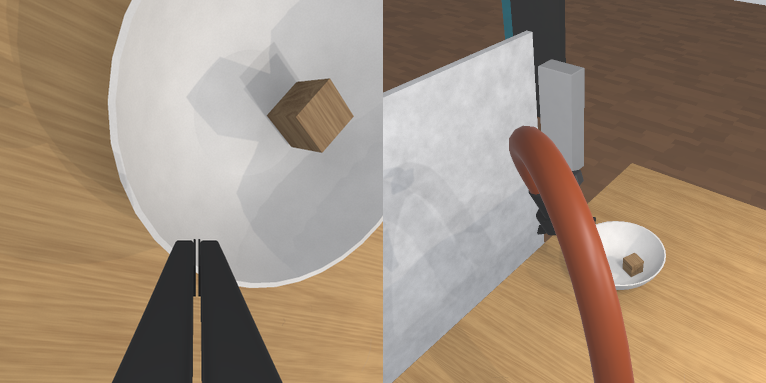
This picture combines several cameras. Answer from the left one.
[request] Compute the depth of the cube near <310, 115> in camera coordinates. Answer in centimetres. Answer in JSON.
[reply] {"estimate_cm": 18.1}
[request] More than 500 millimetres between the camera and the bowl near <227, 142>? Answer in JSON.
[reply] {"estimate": false}
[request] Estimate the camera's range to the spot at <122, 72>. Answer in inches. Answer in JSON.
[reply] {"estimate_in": 5.2}
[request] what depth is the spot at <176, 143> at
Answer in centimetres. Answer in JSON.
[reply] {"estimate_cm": 18.8}
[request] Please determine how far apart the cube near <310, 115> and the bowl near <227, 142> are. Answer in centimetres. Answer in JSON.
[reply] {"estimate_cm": 5.2}
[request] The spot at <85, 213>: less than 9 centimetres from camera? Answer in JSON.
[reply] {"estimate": false}
